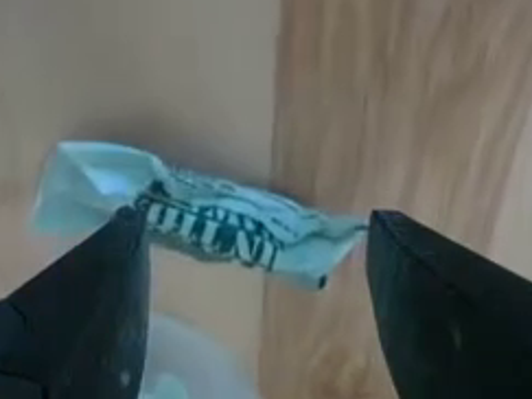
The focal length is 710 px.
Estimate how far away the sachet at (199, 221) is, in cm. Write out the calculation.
Actual size ≈ 1.5 cm
Edges: (192, 257), (208, 176)
Size in pixels = √((208 − 192)² + (257 − 176)²) = 83 px
Distance from the camera = focal length × actual size ÷ size in pixels = 710 × 1.5 ÷ 83 = 12.8 cm
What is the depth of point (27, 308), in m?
0.073
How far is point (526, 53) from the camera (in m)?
0.120
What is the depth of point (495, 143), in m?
0.131
